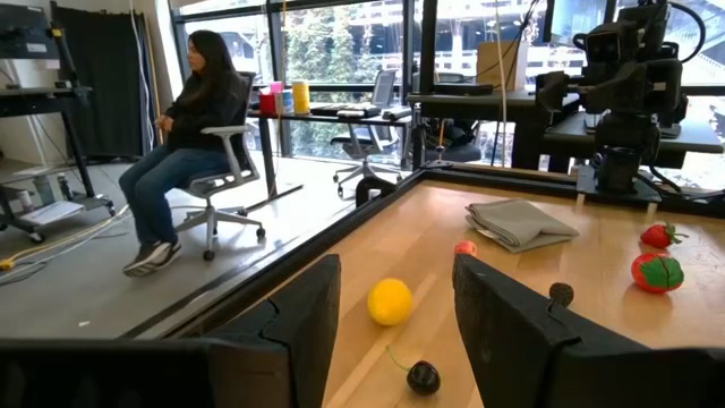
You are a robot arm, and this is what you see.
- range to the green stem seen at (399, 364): 31.6 cm
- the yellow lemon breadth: 4.3 cm
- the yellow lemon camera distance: 35.3 cm
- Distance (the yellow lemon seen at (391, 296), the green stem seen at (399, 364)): 6.2 cm
